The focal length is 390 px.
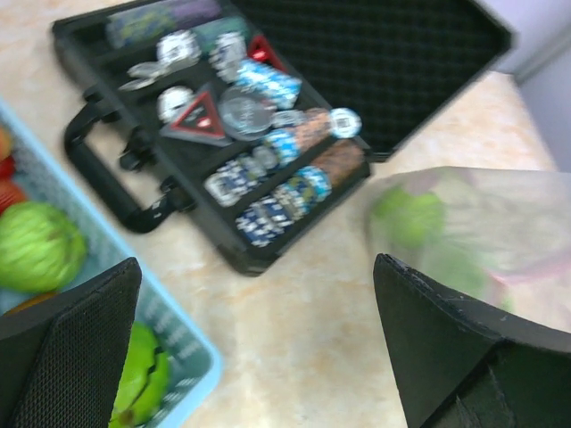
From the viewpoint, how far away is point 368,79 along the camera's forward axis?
49.0 cm

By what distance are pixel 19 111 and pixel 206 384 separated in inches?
13.01

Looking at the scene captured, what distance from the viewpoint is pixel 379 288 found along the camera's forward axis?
0.468ft

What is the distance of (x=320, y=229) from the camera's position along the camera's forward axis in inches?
18.11

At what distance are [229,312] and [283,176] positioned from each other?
14.8 centimetres

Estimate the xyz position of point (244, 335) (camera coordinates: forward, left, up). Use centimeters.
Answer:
(36.9, 4.0, -11.7)

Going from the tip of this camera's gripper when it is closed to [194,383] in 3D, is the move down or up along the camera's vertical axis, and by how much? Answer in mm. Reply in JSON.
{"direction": "down", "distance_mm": 98}

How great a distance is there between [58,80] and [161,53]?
0.386ft

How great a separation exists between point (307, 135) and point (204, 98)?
0.117m

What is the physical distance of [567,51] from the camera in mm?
796

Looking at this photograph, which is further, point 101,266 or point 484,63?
point 484,63

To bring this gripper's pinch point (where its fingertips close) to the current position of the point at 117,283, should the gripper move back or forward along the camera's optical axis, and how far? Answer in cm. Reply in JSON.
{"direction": "back", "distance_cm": 3.0}

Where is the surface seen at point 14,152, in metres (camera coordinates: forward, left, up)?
(0.314, 0.233, 0.053)

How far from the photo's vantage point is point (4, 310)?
294 mm

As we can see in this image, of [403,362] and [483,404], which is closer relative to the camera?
[483,404]

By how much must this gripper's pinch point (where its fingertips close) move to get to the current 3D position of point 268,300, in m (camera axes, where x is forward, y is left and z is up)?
(0.246, 0.007, -0.070)

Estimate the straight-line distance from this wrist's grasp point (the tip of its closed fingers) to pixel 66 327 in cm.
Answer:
7.5

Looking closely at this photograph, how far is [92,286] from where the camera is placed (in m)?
0.105

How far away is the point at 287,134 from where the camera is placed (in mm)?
409

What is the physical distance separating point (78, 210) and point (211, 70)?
0.728 ft

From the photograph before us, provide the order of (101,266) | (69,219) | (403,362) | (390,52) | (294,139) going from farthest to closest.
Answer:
(390,52)
(294,139)
(101,266)
(69,219)
(403,362)

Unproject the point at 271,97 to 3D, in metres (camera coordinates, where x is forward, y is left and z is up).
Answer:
(0.431, 0.016, 0.130)

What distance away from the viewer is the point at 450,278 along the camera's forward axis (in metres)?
0.330

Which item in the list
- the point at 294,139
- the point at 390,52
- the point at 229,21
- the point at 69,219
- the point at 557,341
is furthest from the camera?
the point at 390,52

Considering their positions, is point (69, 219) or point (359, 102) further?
point (359, 102)

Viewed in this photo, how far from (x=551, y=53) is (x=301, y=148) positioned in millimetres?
700

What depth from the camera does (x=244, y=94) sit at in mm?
419
